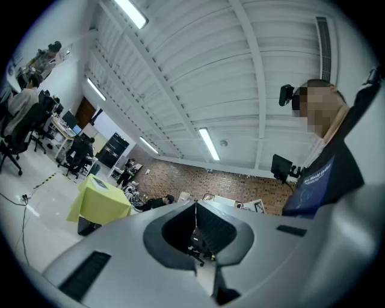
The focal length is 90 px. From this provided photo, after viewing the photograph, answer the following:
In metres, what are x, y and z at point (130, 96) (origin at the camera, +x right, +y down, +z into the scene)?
(-2.006, -1.837, 2.193)

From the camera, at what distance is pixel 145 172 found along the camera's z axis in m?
4.950

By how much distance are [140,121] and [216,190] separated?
390.1cm

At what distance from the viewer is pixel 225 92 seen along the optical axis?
1403mm

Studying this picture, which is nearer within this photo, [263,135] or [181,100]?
[263,135]

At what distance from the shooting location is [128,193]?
102.79 inches

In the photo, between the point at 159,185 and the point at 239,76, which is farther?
the point at 159,185

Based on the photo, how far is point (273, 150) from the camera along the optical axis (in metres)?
1.895

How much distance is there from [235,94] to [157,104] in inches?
78.10

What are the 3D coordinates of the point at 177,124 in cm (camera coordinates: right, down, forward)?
(-51.6, -95.5, 267.2)

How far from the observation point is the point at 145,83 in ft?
5.834

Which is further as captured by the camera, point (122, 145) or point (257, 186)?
point (122, 145)

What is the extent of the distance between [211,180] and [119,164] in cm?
847.1

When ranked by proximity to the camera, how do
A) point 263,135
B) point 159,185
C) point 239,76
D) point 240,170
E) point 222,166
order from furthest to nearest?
point 159,185, point 222,166, point 240,170, point 263,135, point 239,76

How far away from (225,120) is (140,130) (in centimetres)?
394.0

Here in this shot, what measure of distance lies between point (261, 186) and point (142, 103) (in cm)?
435.2

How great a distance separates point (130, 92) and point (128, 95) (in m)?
0.120

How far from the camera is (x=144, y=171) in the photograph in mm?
5072

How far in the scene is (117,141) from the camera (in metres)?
7.119

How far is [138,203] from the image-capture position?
10.110 ft

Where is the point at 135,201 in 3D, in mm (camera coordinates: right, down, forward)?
(-2358, 1836, 3041)

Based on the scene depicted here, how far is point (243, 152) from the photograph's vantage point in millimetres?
2497

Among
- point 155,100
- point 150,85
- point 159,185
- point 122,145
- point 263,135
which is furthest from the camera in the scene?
point 122,145
